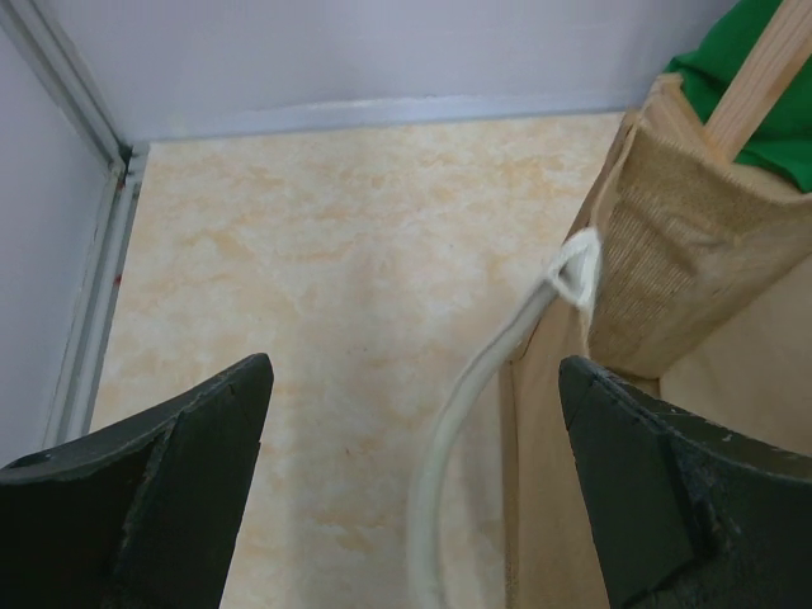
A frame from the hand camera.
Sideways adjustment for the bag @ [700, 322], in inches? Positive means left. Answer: -7.4
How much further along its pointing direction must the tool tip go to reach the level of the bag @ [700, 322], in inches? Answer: 4.7
